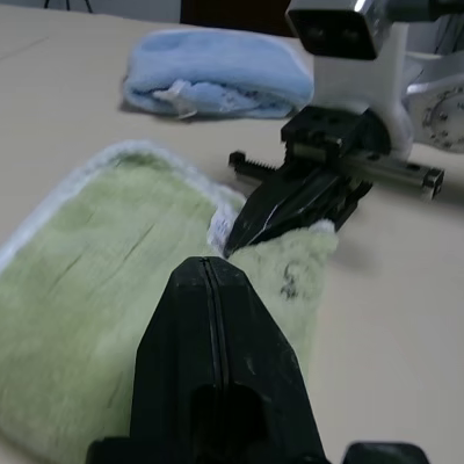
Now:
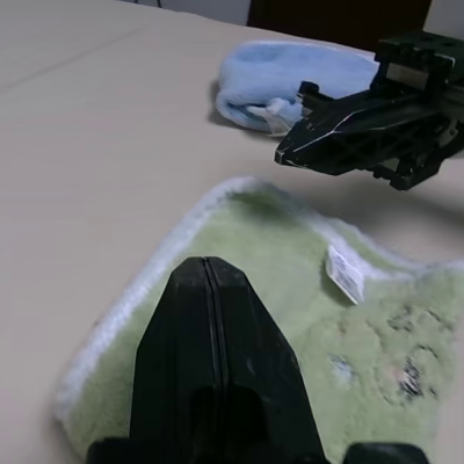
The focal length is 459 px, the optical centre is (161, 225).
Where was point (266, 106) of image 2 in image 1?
[168, 88]
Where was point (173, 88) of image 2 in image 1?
[85, 83]
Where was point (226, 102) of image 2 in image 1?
[132, 90]
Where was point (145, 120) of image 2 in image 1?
[56, 114]
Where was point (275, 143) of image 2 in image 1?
[181, 123]
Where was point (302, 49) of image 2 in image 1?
[203, 35]
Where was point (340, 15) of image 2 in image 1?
[266, 10]
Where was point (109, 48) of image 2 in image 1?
[24, 52]
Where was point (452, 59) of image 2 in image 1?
moved
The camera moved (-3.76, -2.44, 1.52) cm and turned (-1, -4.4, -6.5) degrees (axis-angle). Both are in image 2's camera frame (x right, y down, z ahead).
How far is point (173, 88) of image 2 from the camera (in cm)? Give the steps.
Match in image 1: (85, 83)
Lens distortion: small
Corrected for the turn = (85, 83) rotated by (1, 4.4, 6.5) degrees = (137, 70)
Disparity in x = 137 - 173 = -36 px
Pixels from centre = 137 - 161 = -24 px
Depth = (focal length * move right - pixels from centre * move ahead) / disparity = (459 * (-3.76) - (-24) * 1.52) / (-36) = (-1725.84 - (-36.48)) / (-36) = -1689.36 / (-36) = 46.9 cm
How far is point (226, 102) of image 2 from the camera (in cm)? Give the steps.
Match in image 1: (132, 90)
Lens distortion: small
Corrected for the turn = (132, 90) rotated by (1, 4.4, 6.5) degrees = (183, 81)
Disparity in x = 183 - 226 = -43 px
Pixels from centre = 183 - 161 = 22 px
Depth = (focal length * move right - pixels from centre * move ahead) / disparity = (459 * (-3.76) - 22 * 1.52) / (-43) = (-1725.84 - 33.44) / (-43) = -1759.28 / (-43) = 40.9 cm
